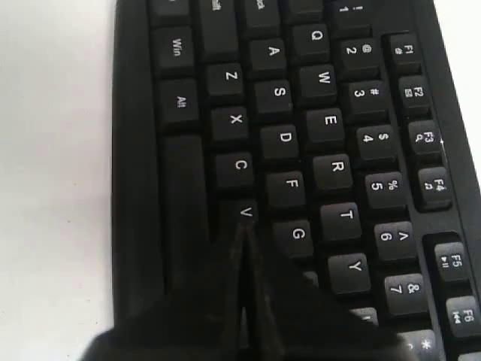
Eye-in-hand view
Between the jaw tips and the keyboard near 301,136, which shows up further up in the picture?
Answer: The keyboard near 301,136
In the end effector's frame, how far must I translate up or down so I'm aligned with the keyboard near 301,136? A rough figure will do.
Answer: 3 cm up
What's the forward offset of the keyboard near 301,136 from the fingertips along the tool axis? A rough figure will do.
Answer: Around 4 cm
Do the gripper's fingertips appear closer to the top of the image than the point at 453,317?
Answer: Yes
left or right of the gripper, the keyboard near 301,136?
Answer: Right
